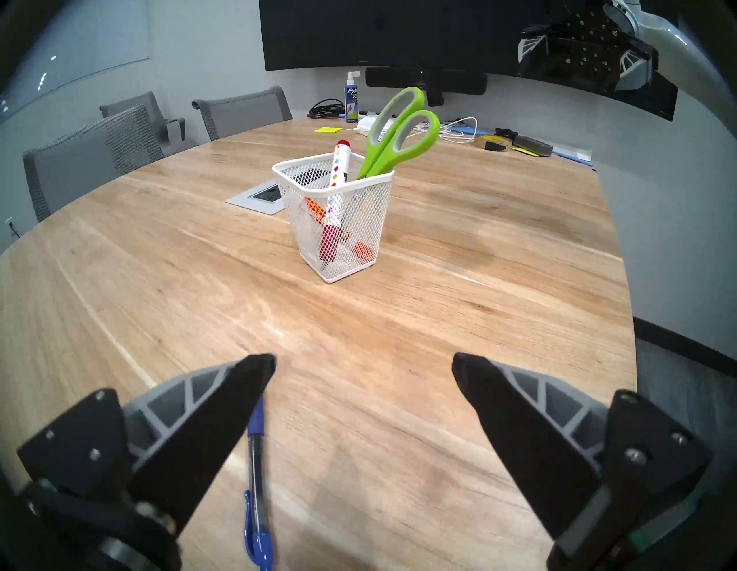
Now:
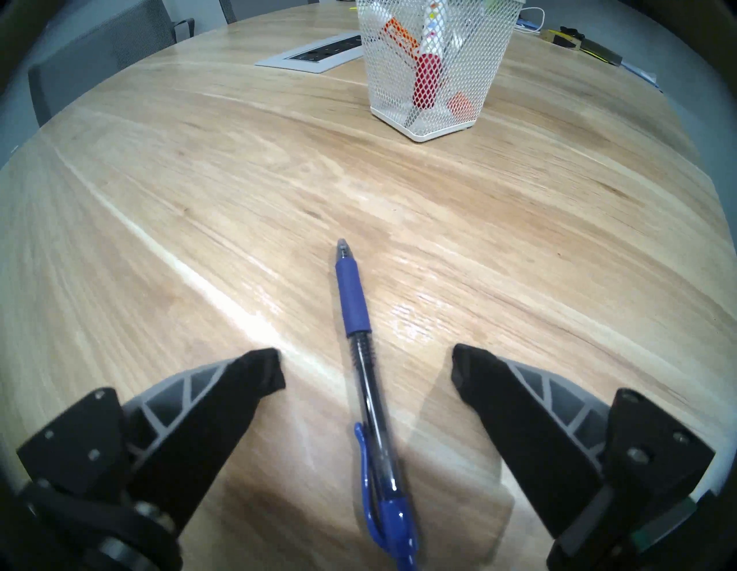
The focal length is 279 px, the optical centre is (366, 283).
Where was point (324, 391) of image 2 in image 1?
[232, 472]
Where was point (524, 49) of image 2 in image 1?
[451, 166]
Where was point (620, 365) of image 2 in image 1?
[444, 457]
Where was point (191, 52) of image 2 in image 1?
[175, 174]
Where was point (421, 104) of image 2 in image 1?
[325, 259]
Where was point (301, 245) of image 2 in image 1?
hidden
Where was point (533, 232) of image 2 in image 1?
[394, 354]
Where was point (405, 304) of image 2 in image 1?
[291, 413]
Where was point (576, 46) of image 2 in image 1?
[506, 147]
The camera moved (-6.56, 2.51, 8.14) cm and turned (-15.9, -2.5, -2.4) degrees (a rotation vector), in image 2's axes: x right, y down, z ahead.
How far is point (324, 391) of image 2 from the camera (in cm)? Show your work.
In image 1: (232, 472)
Lens distortion: too large to triangulate
Depth ≈ 11.0 cm
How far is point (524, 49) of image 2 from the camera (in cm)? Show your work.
In image 1: (451, 166)
Lens distortion: too large to triangulate
Depth ≈ 44.0 cm
